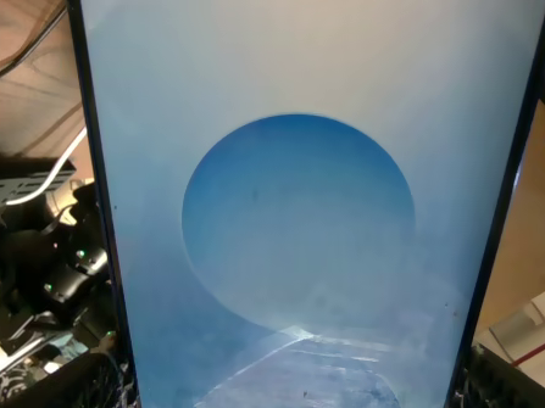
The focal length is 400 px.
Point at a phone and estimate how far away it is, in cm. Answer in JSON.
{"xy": [309, 123], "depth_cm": 7.3}
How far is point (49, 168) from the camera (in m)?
0.592
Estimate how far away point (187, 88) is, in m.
0.070
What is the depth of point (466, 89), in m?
0.070
